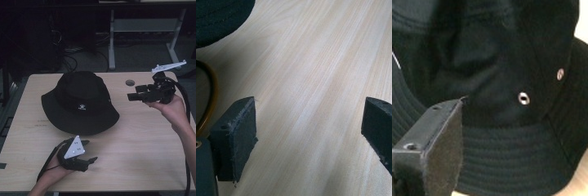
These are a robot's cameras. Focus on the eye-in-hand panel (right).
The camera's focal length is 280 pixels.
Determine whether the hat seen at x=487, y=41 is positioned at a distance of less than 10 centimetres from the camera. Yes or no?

No.

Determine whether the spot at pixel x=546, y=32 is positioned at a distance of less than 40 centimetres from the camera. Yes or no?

Yes.

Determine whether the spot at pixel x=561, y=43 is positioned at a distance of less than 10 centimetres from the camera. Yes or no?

No.

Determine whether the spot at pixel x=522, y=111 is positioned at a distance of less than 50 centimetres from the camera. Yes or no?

Yes.

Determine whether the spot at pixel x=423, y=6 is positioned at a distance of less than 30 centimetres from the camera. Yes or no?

Yes.

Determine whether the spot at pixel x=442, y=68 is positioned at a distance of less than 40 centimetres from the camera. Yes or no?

Yes.

